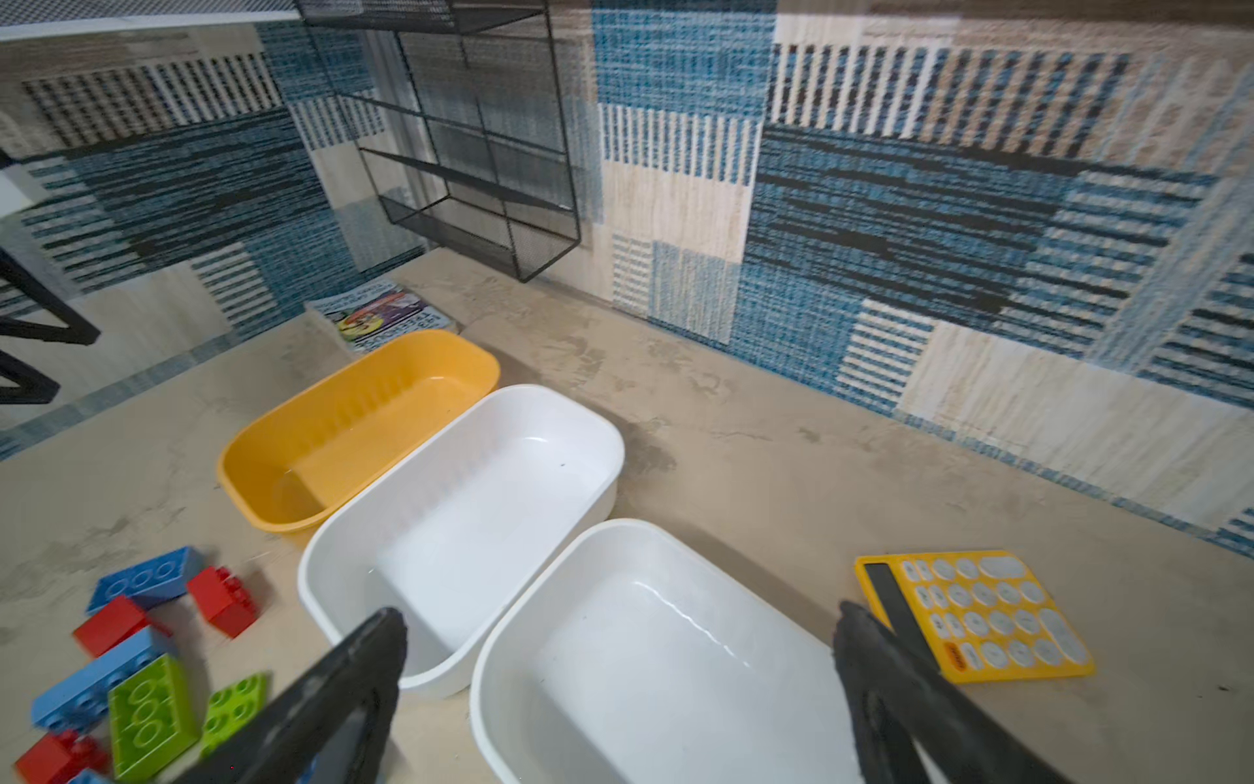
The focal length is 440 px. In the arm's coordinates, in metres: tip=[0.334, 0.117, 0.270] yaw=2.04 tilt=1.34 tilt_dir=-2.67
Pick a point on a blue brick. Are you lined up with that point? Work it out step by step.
Blue brick: pixel (128, 657)
Going straight down, the gripper lands: below the picture
Offset right in the picture ~ -0.353 m
Offset up in the picture ~ 0.088 m
Picture right, in the arm's axes = (cos(yaw), sin(yaw)) = (cos(2.04), sin(2.04)) = (-0.452, 0.892)
Picture up, in the arm's axes = (-sin(yaw), cos(yaw)) = (-0.892, -0.452)
Move = offset right * picture right + offset up * picture up = -0.353 * (-0.452, 0.892) + 0.088 * (-0.892, -0.452) = (0.081, -0.355) m
Goal = tip + move = (0.334, 0.117) + (0.081, -0.355) = (0.415, -0.238) m
Distance to move = sqrt(0.081**2 + (-0.355)**2) = 0.364 m
Lined up (within 0.02 m)? 0.364 >= 0.02, so no
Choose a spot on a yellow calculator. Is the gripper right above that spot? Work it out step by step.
Yellow calculator: pixel (968, 608)
Going straight down, the gripper lands: below the picture
Offset right in the picture ~ 0.256 m
Offset up in the picture ~ 0.108 m
Picture right, in the arm's axes = (cos(yaw), sin(yaw)) = (cos(2.04), sin(2.04)) = (-0.452, 0.892)
Picture up, in the arm's axes = (-sin(yaw), cos(yaw)) = (-0.892, -0.452)
Move = offset right * picture right + offset up * picture up = 0.256 * (-0.452, 0.892) + 0.108 * (-0.892, -0.452) = (-0.212, 0.180) m
Goal = tip + move = (0.334, 0.117) + (-0.212, 0.180) = (0.122, 0.297) m
Distance to move = sqrt((-0.212)**2 + 0.180**2) = 0.278 m
Lined up (within 0.02 m)? 0.278 >= 0.02, so no
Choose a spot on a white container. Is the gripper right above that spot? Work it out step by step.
White container: pixel (437, 545)
Going straight down, the gripper lands: below the picture
Offset right in the picture ~ -0.167 m
Offset up in the picture ~ 0.179 m
Picture right, in the arm's axes = (cos(yaw), sin(yaw)) = (cos(2.04), sin(2.04)) = (-0.452, 0.892)
Picture up, in the arm's axes = (-sin(yaw), cos(yaw)) = (-0.892, -0.452)
Move = offset right * picture right + offset up * picture up = -0.167 * (-0.452, 0.892) + 0.179 * (-0.892, -0.452) = (-0.084, -0.230) m
Goal = tip + move = (0.334, 0.117) + (-0.084, -0.230) = (0.250, -0.113) m
Distance to move = sqrt((-0.084)**2 + (-0.230)**2) = 0.245 m
Lined up (within 0.02 m)? 0.245 >= 0.02, so no
